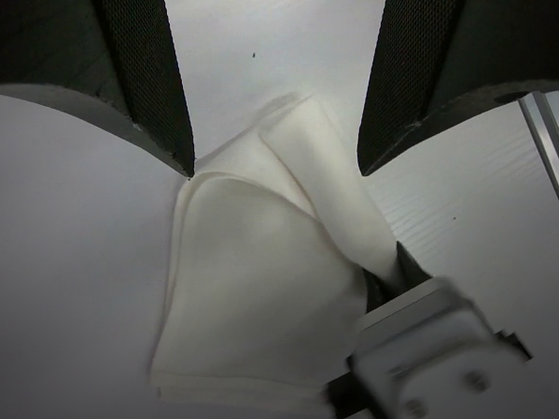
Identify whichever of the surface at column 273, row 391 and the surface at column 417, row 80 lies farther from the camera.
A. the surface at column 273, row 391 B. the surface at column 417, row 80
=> A
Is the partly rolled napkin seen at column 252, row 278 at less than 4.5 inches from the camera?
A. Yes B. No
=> B
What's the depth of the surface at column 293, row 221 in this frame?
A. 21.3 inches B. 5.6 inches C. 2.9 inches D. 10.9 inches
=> D
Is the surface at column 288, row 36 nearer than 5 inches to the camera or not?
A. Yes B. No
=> B
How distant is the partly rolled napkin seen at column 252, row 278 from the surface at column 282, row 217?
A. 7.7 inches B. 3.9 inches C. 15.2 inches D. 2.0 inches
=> D
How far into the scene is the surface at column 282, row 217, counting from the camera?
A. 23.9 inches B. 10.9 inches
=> B
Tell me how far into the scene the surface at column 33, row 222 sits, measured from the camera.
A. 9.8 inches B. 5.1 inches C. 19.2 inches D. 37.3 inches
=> A
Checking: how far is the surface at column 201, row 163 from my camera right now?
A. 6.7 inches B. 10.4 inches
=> B
